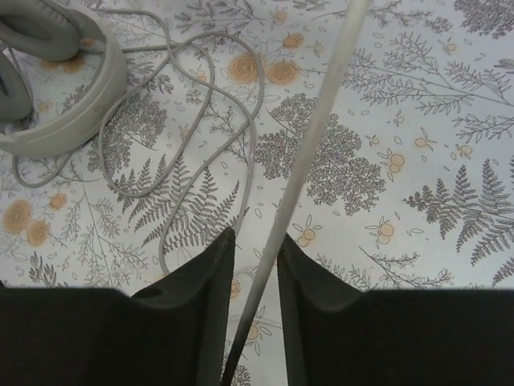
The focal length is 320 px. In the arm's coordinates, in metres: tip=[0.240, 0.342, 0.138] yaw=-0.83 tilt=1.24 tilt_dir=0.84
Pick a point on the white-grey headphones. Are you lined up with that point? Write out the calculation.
White-grey headphones: at (46, 30)
Going straight down, the gripper lands at: (295, 269)
Gap right in the picture ≈ -0.258 m
Gap up in the picture ≈ 0.262 m
Picture right, in the arm's axes = (cos(yaw), sin(yaw)) = (cos(-0.83), sin(-0.83)) = (0.675, -0.738)
Picture up, in the arm's axes = (-sin(yaw), cos(yaw)) = (0.738, 0.675)
Move = gap right × picture right + gap up × picture up = -0.258 × (0.675, -0.738) + 0.262 × (0.738, 0.675) = (0.019, 0.367) m
New position = tip + move = (0.240, 0.342) + (0.019, 0.367) = (0.259, 0.709) m
Length of the move = √(0.019² + 0.367²) = 0.367 m
Lined up (within 0.02 m)? 0.367 ≥ 0.02, so no
